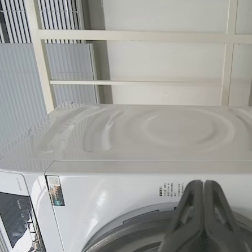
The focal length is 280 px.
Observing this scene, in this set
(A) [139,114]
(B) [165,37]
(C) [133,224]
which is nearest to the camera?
(C) [133,224]

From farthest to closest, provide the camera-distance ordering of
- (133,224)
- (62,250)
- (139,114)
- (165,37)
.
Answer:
(165,37) → (139,114) → (62,250) → (133,224)

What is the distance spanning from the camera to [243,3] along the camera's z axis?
1089 mm

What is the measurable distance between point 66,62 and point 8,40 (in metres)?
0.287

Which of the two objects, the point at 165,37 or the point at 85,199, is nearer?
the point at 85,199

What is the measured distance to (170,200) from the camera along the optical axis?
48.4cm

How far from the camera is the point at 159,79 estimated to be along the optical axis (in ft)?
4.000

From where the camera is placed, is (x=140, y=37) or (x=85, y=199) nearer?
(x=85, y=199)

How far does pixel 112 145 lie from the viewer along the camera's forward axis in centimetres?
59.3

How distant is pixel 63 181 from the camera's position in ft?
1.678

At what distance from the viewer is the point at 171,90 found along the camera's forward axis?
1.229m

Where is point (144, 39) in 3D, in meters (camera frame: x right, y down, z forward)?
(0.072, -0.324, 1.080)

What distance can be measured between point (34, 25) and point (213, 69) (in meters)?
0.705

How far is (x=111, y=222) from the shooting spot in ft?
1.710

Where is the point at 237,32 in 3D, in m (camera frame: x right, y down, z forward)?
(0.468, -0.404, 1.135)

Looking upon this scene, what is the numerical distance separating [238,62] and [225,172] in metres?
0.832

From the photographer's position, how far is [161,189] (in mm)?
480

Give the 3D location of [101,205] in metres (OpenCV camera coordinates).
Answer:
(-0.043, 0.142, 0.513)

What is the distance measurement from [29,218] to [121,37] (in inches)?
29.06

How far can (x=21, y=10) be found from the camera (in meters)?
1.323

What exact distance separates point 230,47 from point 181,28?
22.4cm

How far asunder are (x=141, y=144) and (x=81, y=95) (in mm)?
798

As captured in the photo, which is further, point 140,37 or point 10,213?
point 140,37
